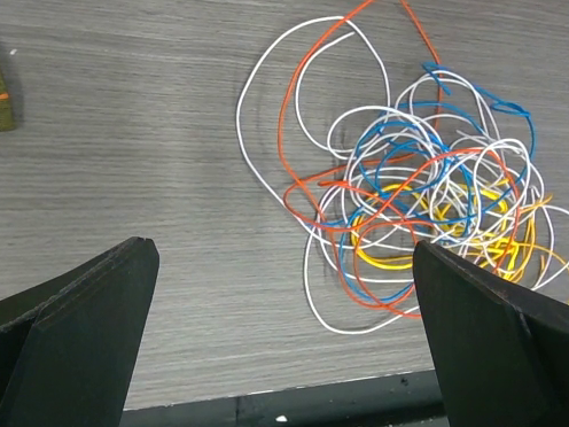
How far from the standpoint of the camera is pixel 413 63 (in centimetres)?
31.7

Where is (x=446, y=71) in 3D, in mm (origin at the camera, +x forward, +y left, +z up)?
(323, -119, 104)

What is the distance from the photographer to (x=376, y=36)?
305mm

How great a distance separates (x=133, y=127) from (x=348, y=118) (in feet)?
0.459

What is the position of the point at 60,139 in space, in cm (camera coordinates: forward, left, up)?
(25.6, 12.7, 4.2)

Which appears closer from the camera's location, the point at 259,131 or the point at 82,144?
the point at 82,144

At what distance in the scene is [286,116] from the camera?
0.294 meters

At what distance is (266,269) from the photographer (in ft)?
1.002

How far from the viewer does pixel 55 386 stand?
88 mm

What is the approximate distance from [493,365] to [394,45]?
0.873ft

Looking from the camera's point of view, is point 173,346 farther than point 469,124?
No

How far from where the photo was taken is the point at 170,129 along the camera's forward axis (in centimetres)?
27.3

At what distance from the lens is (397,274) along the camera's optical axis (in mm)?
338

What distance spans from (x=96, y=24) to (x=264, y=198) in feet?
0.466

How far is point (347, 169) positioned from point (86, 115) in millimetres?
164

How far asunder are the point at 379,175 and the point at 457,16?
0.131 meters

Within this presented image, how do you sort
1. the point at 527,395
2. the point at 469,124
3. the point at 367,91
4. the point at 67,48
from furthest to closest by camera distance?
1. the point at 469,124
2. the point at 367,91
3. the point at 67,48
4. the point at 527,395

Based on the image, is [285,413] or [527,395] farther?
[285,413]

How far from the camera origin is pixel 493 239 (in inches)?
12.16

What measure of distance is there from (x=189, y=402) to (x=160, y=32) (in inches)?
9.25

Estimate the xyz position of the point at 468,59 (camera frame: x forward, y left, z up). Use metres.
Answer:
(0.331, -0.139, 0.116)

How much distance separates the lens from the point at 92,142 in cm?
26.1

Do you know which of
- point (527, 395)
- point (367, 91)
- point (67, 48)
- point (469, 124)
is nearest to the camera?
point (527, 395)
